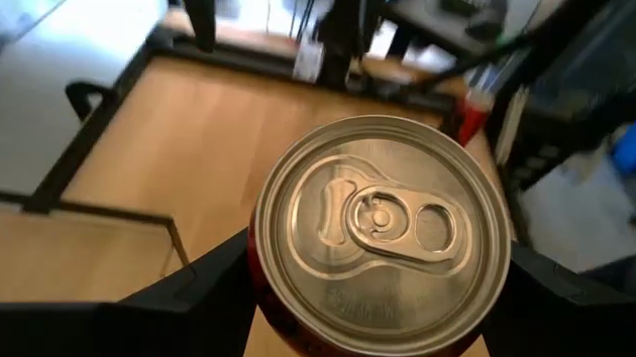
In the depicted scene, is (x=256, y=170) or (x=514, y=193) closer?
(x=256, y=170)

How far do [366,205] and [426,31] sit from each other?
34.79 inches

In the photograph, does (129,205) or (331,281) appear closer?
(331,281)

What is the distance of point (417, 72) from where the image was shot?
780 mm

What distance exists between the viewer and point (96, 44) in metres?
1.880

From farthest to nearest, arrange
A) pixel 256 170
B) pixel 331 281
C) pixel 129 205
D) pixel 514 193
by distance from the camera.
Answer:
pixel 514 193 > pixel 256 170 > pixel 129 205 > pixel 331 281

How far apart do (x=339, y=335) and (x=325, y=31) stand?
0.646 meters

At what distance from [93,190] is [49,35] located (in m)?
1.996

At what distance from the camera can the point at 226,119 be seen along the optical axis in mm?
599

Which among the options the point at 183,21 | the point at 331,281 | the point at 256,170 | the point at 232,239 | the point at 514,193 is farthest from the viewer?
the point at 183,21

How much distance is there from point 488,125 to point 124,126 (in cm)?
73.0

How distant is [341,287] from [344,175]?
0.027 metres

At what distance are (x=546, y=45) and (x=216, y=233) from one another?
64.4 cm

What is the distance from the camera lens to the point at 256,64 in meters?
0.691

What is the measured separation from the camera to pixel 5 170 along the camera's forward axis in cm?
133.2

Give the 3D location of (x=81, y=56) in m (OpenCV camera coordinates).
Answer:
(-1.306, -0.671, 1.805)

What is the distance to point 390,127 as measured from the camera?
0.285 ft

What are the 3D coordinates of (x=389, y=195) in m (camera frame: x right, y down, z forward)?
(0.017, 0.004, 0.079)

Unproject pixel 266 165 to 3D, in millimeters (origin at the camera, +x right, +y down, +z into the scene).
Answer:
(-88, -21, 554)

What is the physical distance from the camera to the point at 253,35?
0.751 metres

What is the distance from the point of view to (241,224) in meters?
0.484

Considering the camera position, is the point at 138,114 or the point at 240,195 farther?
the point at 138,114

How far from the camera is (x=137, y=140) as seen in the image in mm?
534
